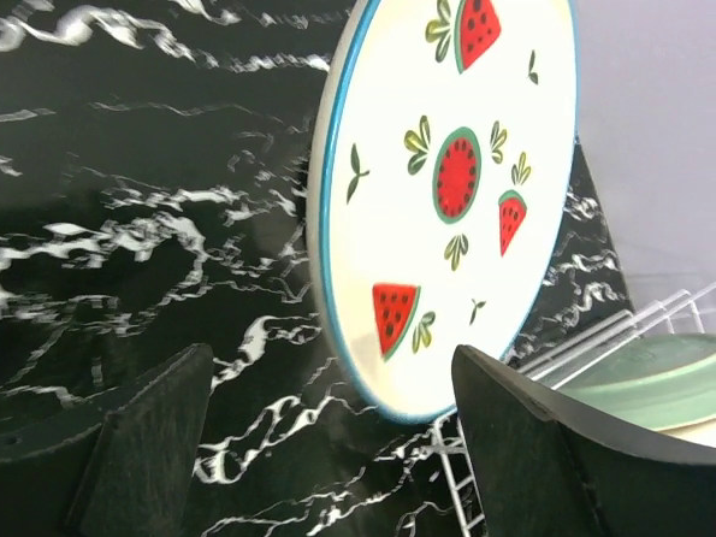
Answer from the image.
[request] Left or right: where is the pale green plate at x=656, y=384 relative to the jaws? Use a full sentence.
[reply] For alignment with the pale green plate at x=656, y=384, the direction of travel is right.
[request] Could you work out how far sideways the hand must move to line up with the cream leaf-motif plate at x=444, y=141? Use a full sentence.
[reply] The off-center distance of the cream leaf-motif plate at x=444, y=141 from the gripper centerline is 4.7 cm to the right.
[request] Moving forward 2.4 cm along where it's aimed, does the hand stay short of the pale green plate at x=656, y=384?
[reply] Yes.
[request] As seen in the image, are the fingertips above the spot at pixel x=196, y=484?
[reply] Yes.
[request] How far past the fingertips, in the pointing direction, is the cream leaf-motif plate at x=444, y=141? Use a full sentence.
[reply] The axial distance from the jaws to the cream leaf-motif plate at x=444, y=141 is 9.1 cm.
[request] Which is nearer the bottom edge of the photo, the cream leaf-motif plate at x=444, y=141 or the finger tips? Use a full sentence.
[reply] The finger tips are nearer the bottom of the photo than the cream leaf-motif plate at x=444, y=141.
